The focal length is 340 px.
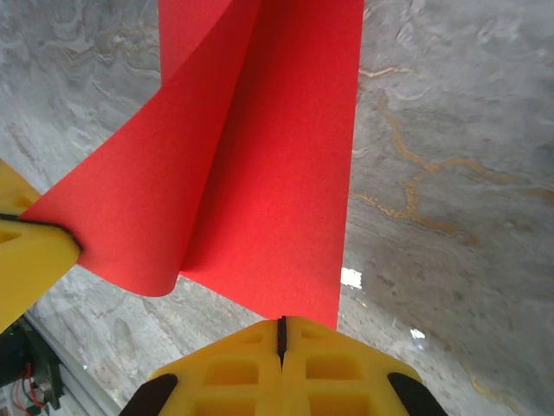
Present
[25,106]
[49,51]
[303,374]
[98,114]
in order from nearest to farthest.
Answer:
[303,374] → [98,114] → [49,51] → [25,106]

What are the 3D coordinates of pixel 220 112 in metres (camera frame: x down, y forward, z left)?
(-0.031, 0.110, 0.019)

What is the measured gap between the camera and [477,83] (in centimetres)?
7.5

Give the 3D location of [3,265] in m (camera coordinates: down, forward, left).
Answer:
(0.016, 0.091, 0.075)

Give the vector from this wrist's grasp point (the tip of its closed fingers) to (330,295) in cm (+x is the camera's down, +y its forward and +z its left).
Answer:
(-0.7, 1.9, -1.6)

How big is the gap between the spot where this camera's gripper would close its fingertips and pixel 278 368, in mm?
29

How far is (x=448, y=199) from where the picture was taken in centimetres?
8.3

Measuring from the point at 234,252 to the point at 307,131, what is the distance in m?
0.059

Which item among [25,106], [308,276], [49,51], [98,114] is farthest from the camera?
[25,106]

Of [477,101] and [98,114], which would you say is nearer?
[477,101]

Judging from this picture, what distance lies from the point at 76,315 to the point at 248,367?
287 mm

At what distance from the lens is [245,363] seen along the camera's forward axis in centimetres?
7.1

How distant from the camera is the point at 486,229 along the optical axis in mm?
79

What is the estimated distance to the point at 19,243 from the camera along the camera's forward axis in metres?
0.094

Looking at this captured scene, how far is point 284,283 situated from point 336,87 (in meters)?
0.069

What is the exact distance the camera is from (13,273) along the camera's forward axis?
0.094 m

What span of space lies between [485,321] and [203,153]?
9.3 centimetres

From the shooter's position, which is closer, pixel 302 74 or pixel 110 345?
pixel 302 74

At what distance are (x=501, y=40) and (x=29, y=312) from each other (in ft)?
1.709

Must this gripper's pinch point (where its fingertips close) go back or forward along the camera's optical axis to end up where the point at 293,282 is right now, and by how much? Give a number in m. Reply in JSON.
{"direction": "forward", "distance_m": 0.028}

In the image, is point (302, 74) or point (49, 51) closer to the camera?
point (302, 74)

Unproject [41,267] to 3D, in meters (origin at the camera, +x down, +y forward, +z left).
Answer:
(0.018, 0.101, 0.071)

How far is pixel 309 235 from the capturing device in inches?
4.45

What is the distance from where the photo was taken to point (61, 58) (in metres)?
0.217

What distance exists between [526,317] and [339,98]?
0.072 m

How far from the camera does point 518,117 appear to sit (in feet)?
0.235

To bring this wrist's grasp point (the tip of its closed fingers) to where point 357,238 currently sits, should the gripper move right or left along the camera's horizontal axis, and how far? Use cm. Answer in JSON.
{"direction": "right", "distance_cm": 2.3}
